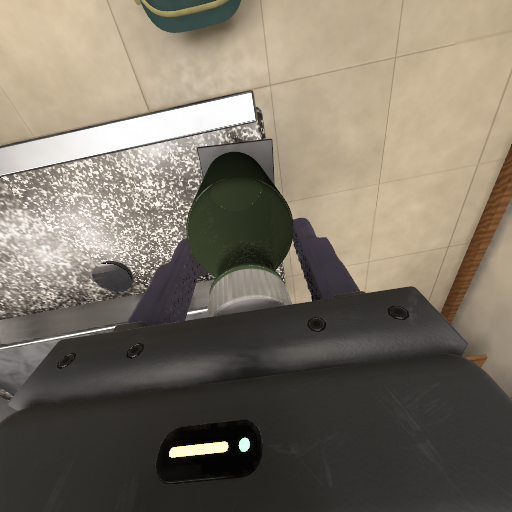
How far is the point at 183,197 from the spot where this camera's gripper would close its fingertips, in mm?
290

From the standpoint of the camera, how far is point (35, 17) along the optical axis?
89.6 centimetres

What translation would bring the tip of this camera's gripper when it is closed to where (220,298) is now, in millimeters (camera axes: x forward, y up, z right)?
(-78, -24, -4)

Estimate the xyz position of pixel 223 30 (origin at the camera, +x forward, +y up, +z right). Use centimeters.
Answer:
(95.6, 96.5, -13.9)

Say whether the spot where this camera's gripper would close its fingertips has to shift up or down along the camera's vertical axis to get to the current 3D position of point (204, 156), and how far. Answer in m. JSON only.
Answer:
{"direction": "up", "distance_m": 0.149}

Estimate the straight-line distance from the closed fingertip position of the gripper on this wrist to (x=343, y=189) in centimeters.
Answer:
140.8

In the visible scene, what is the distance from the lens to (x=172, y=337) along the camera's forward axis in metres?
0.064

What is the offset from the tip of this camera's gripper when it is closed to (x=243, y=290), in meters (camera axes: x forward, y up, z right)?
(-0.080, -0.021, 0.003)

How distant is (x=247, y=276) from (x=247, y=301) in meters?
0.011

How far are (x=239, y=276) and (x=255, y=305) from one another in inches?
0.52

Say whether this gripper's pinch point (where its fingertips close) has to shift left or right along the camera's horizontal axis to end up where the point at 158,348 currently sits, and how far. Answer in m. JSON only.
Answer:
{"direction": "left", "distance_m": 0.019}

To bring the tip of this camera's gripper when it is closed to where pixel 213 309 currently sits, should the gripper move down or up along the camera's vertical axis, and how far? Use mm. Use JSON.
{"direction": "down", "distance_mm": 27}

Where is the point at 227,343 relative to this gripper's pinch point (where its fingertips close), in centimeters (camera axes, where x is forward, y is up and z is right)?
(-9.3, -3.3, 0.0)

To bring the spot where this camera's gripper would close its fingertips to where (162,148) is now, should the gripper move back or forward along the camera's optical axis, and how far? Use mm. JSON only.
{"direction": "forward", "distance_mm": 201}

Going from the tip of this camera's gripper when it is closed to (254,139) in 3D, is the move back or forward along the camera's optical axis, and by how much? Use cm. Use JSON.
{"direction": "forward", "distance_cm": 20.3}

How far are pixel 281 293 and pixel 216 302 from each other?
0.88 inches

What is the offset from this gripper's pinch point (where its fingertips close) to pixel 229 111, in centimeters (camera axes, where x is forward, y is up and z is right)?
(17.2, 19.9, -3.1)

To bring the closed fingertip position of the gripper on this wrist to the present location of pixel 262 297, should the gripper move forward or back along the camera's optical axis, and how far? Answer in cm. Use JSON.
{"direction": "back", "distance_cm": 8.2}

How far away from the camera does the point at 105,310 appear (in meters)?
0.479

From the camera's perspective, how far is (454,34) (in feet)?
3.340
